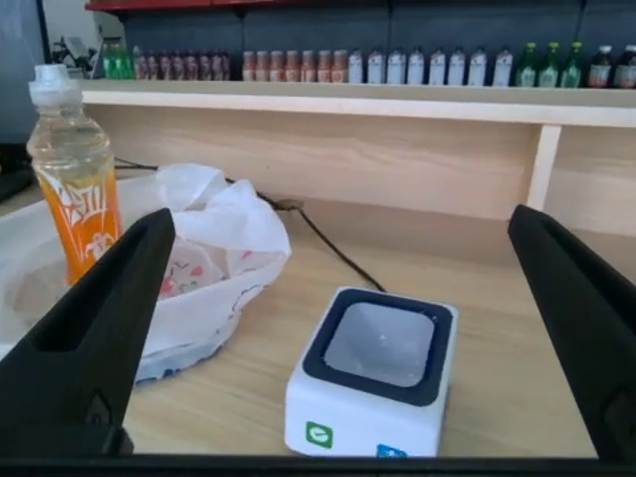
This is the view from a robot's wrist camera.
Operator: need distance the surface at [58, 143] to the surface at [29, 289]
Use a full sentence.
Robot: The 3D distance between the surface at [58, 143] and the surface at [29, 289] comes to 18.2 centimetres.
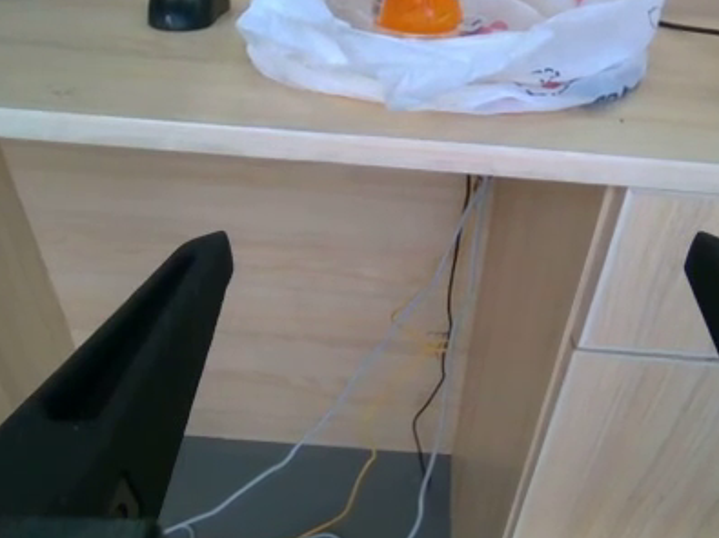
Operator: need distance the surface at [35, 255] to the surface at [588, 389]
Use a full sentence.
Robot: The 3D distance between the surface at [35, 255] and the surface at [588, 389] comes to 90.0 centimetres.
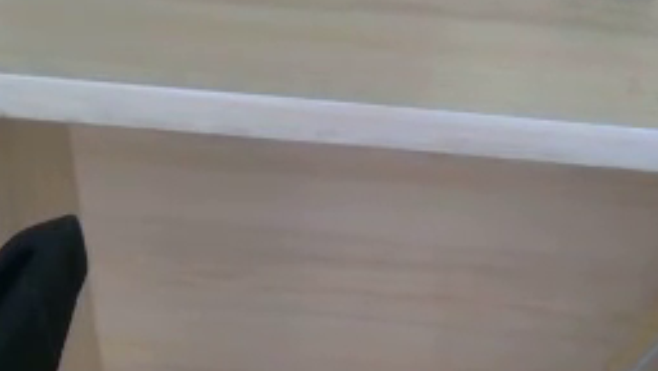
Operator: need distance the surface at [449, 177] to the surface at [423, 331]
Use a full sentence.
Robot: The 3D distance between the surface at [449, 177] and the surface at [423, 331] comes to 21.0 centimetres.
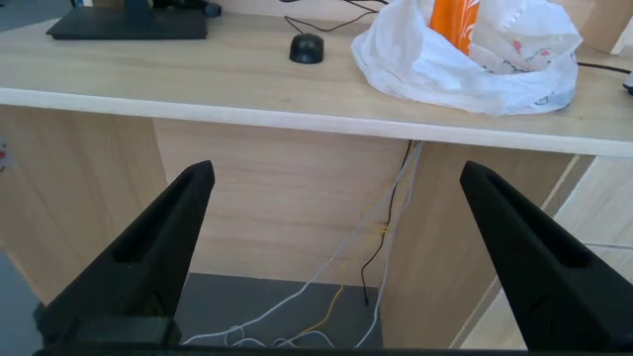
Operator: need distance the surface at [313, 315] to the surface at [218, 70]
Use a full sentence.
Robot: The 3D distance between the surface at [313, 315] and the surface at [218, 70] comes to 93.7 centimetres.
